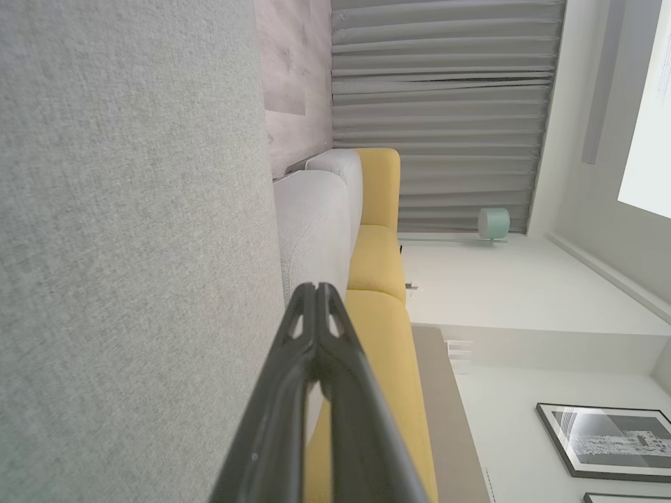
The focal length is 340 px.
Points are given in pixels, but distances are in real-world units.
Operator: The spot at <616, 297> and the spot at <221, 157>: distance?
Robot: It comes to 289.0 centimeters.
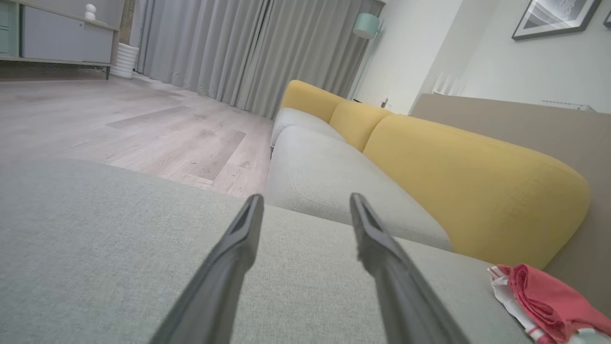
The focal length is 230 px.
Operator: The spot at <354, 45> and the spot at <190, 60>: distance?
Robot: It comes to 228.8 centimeters.
